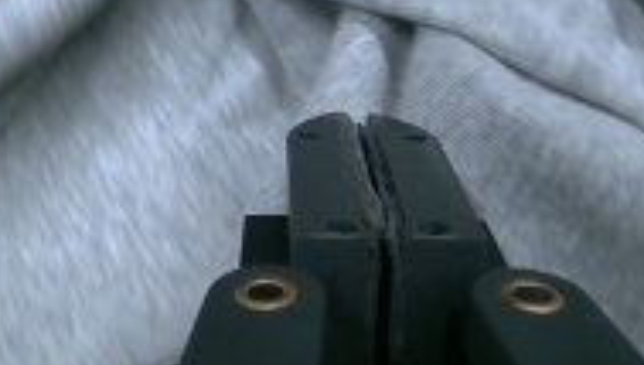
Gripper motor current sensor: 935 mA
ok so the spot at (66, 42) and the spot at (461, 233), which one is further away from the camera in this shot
Measured from the camera, the farther of the spot at (66, 42) and the spot at (461, 233) is the spot at (66, 42).

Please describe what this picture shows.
The picture shows the closed black jaws of a gripper in front of rumpled, light bluish-grey fabric.

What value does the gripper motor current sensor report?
The gripper motor current sensor reports 935 mA.

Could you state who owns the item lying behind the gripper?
The photograph does not reveal who owns it.

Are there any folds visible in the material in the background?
Yes, the material has visible folds.

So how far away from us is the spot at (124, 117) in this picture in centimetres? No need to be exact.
Looking through the camera, the spot at (124, 117) is about 14 cm away.

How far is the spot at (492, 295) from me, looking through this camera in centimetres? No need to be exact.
The camera is separated from the spot at (492, 295) by 8 cm.

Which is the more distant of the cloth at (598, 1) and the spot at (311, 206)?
Between the cloth at (598, 1) and the spot at (311, 206), the more distant from the lens is the cloth at (598, 1).

